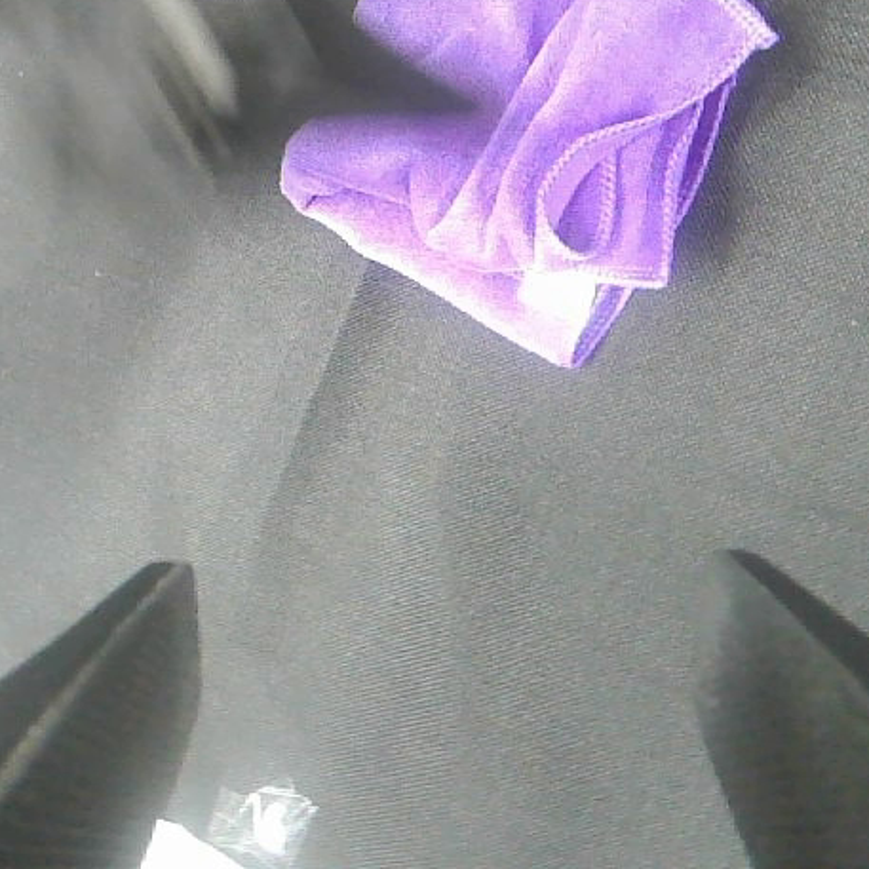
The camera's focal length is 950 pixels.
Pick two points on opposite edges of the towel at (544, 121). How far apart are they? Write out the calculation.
Actual span ≈ 12.8 cm
Edges: (388, 47), (695, 194)
Apparent span = √((695 - 388)² + (194 - 47)²) = 340 px
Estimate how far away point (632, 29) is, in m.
0.283
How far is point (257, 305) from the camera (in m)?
0.385
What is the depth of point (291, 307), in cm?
37.9
